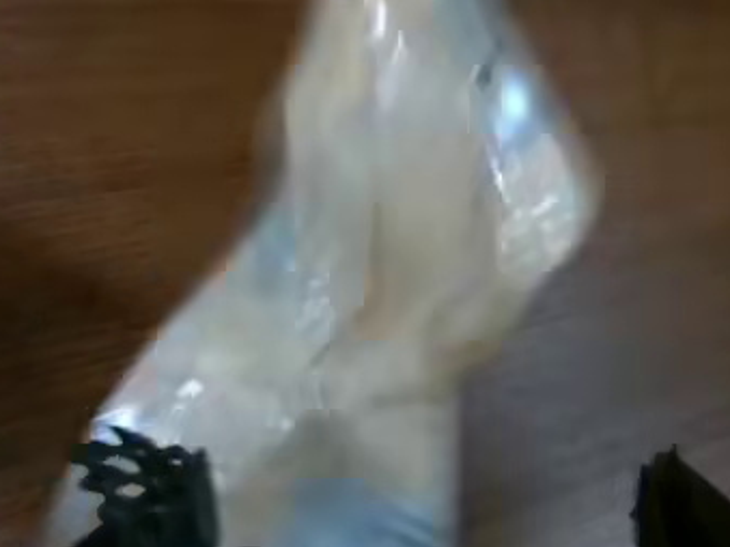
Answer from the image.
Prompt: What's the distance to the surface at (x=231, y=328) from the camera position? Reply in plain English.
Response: The surface at (x=231, y=328) sits 221 mm from the camera.

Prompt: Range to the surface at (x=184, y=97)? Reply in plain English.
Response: Along the camera's viewing axis, the surface at (x=184, y=97) is 223 mm out.

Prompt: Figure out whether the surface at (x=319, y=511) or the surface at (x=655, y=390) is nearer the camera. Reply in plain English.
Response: Between the surface at (x=655, y=390) and the surface at (x=319, y=511), the one closer to the camera is the surface at (x=319, y=511).

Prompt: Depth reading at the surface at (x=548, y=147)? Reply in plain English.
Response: In camera coordinates, the surface at (x=548, y=147) has a depth of 276 mm.

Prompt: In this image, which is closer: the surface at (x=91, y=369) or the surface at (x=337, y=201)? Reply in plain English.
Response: Out of the surface at (x=91, y=369) and the surface at (x=337, y=201), closest to the camera is the surface at (x=91, y=369).

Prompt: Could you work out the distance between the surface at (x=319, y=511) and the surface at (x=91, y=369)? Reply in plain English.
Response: The surface at (x=91, y=369) lies at a distance from the surface at (x=319, y=511) of about 82 mm.

